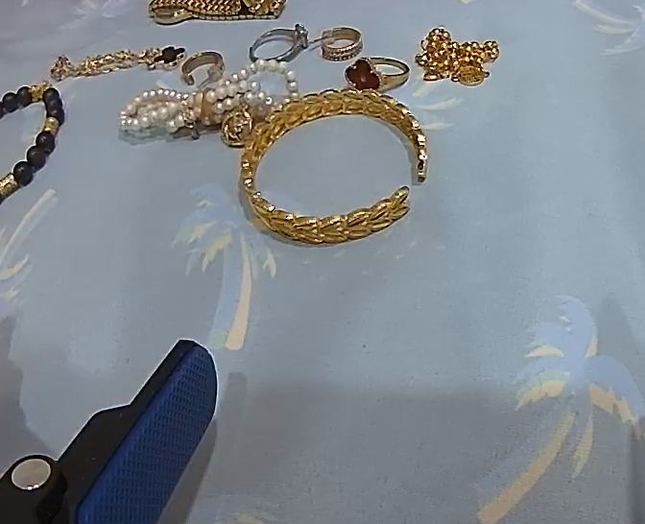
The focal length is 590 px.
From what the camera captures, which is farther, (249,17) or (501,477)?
(249,17)

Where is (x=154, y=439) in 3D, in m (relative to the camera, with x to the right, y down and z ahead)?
(-0.030, 0.030, 0.096)

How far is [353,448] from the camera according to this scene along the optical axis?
132 millimetres

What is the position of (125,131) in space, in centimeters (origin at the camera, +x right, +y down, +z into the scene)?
(-7.6, -4.6, 21.3)

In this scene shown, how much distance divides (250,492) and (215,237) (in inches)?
3.02

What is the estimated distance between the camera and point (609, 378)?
0.422 feet

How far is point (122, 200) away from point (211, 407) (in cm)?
9.6

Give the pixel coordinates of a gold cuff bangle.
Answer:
(334,166)

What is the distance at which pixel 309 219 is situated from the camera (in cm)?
16.8

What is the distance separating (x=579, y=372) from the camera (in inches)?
5.18

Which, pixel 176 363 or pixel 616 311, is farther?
pixel 616 311

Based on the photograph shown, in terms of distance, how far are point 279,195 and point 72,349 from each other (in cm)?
7.9

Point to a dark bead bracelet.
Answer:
[8,147]

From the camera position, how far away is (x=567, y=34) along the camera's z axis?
21.0 centimetres

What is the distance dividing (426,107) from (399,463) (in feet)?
0.393

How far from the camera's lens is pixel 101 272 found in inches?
6.92

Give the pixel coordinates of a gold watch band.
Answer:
(219,3)

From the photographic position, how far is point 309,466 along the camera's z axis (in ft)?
0.433

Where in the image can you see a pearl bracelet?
(195, 104)

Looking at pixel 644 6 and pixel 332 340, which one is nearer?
pixel 332 340

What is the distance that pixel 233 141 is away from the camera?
0.198 meters
